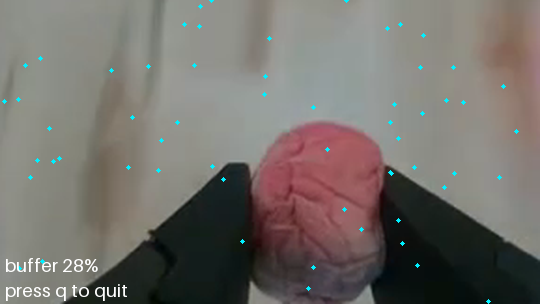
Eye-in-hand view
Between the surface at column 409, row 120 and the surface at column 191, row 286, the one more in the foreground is the surface at column 191, row 286.
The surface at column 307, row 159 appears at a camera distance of 4 inches.
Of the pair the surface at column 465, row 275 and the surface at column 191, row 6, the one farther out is the surface at column 191, row 6.
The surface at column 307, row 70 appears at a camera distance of 9 inches.
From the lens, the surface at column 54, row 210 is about 9 inches away.
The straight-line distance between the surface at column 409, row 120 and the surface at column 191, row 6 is 4 inches.
